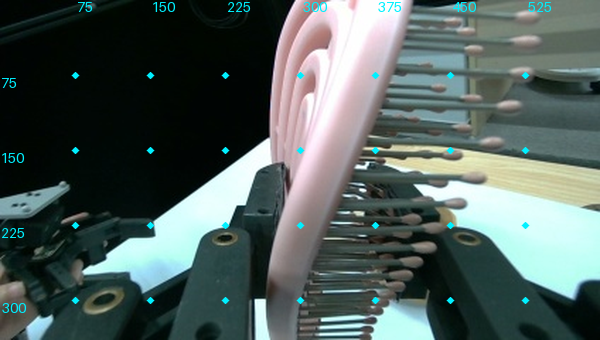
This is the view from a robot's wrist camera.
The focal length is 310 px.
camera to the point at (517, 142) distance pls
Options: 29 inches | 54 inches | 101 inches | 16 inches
54 inches
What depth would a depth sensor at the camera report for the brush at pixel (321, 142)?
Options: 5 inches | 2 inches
2 inches
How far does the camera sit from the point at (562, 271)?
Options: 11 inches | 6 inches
11 inches
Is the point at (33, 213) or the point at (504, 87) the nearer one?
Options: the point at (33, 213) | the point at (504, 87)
the point at (33, 213)
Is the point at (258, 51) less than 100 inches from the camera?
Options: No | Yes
Yes
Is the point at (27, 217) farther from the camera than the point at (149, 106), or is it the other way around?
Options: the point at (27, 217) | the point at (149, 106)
the point at (149, 106)
